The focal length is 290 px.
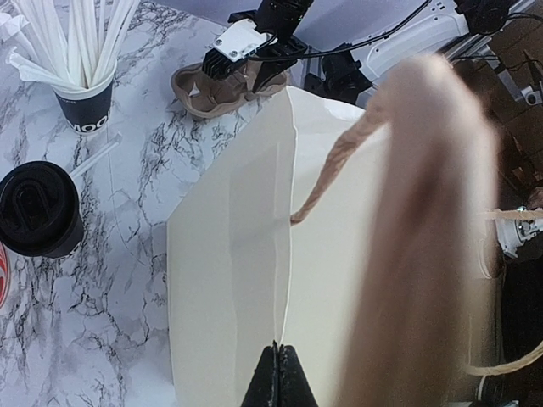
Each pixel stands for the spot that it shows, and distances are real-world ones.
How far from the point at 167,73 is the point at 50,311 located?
0.400 m

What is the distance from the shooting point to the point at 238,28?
0.298 metres

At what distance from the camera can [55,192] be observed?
7.69 inches

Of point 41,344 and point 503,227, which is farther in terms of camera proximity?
point 503,227

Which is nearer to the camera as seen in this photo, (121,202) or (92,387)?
(92,387)

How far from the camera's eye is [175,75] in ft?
1.238

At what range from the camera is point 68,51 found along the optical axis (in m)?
0.236

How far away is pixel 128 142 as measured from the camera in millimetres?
360

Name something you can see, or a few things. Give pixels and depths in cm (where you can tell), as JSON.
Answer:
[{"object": "takeout coffee", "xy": [38, 219], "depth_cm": 18.2}, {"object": "blurred bag handle", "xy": [416, 237]}, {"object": "paper bag", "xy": [230, 280]}]

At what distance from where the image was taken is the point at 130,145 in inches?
14.17

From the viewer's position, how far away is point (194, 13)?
50.3 cm

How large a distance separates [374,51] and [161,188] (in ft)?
1.242

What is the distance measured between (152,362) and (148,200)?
0.673 feet

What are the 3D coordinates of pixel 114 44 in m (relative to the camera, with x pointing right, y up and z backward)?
(-0.182, 0.185, -0.250)

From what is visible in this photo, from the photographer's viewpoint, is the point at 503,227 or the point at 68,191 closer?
the point at 68,191

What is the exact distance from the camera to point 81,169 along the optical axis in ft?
1.041

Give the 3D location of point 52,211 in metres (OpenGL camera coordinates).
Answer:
(-0.188, -0.002, -0.189)

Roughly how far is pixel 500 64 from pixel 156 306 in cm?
86.6
